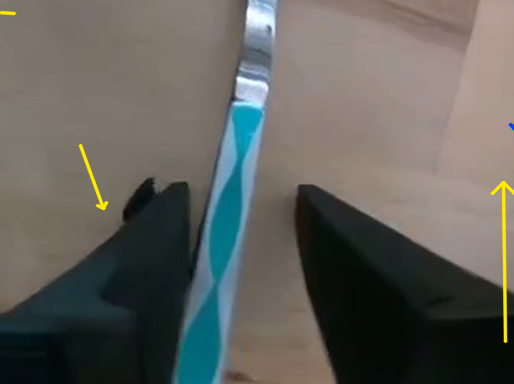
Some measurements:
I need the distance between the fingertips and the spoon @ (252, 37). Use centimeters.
3.9 cm.
